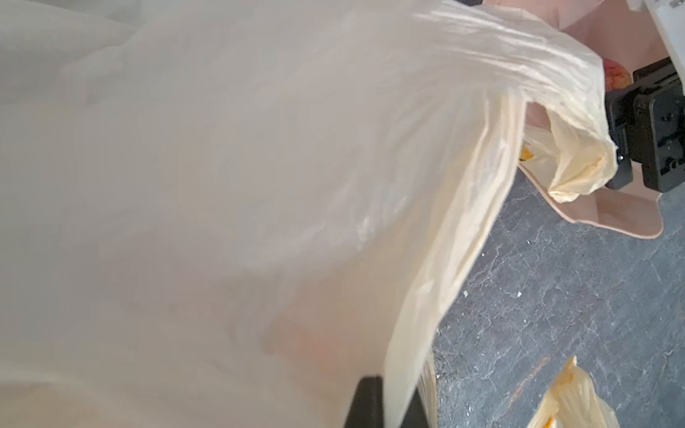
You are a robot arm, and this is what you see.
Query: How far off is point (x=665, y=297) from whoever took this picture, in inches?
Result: Estimated at 15.8 in.
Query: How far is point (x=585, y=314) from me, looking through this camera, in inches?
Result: I'd say 14.4 in.
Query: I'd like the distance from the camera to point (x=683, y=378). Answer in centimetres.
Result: I'd estimate 40.9 cm.
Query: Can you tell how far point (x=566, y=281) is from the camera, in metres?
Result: Estimated at 0.358 m.
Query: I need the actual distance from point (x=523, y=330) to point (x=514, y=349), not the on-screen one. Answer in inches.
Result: It's about 0.6 in.
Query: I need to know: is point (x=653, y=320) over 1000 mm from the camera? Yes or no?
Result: no
